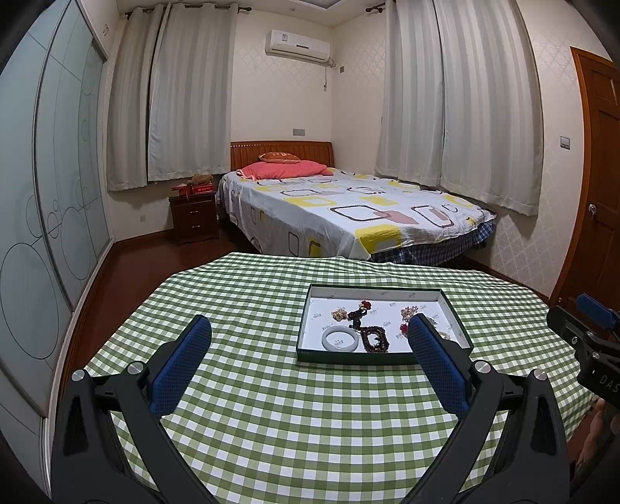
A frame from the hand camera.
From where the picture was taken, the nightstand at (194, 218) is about 6.8 feet away.
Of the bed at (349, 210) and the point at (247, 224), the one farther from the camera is the point at (247, 224).
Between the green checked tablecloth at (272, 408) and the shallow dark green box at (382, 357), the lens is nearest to the green checked tablecloth.
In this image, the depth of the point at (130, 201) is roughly 6.3 feet.
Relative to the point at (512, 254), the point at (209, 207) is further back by 2.5 feet.
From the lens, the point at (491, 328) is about 1.4 feet away.
